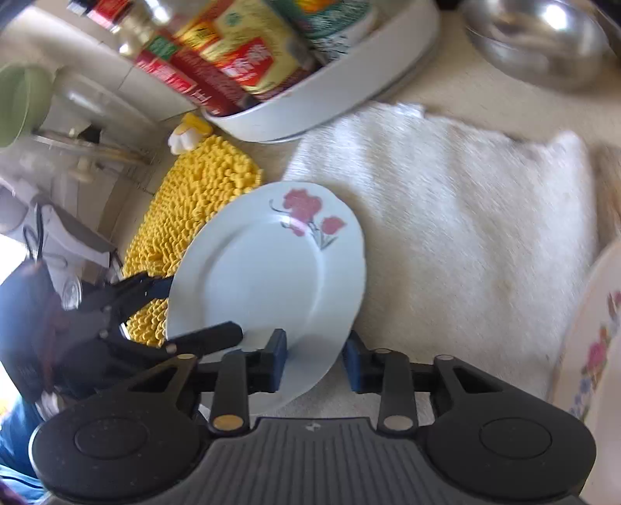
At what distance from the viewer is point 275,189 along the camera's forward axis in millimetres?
205

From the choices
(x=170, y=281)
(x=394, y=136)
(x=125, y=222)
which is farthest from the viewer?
(x=125, y=222)

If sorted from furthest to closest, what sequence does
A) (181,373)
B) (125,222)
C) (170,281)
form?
(125,222) > (170,281) > (181,373)

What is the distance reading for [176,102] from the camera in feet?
1.19

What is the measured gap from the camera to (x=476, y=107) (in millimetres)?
161

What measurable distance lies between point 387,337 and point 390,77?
0.20 m

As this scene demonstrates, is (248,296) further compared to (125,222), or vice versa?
(125,222)

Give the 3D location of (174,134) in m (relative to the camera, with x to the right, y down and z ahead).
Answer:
(-0.193, -0.189, 0.344)

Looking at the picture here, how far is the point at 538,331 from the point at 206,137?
400 millimetres

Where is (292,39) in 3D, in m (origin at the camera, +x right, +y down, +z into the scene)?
(-0.014, -0.176, 0.170)

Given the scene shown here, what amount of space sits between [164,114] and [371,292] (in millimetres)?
468

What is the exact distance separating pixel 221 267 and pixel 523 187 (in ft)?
0.70

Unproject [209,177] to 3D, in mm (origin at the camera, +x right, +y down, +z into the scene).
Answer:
(-114, -104, 302)

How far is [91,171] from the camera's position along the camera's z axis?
1.305 feet

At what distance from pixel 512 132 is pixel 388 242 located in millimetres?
118

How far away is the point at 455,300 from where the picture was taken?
0.14 meters

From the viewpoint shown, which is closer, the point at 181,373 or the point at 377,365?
the point at 181,373

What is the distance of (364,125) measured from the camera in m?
0.21

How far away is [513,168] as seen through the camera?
0.439 feet

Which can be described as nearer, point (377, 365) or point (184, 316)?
point (377, 365)

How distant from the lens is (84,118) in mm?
347

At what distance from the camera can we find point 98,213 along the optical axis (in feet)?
1.75

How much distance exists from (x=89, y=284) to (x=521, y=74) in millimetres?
764
